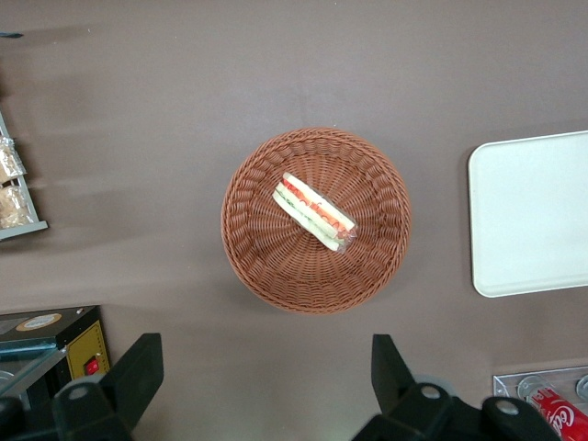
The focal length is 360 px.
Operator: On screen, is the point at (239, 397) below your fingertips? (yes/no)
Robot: yes
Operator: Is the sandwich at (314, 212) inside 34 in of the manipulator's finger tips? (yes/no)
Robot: yes
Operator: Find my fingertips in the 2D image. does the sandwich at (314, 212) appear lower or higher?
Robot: higher
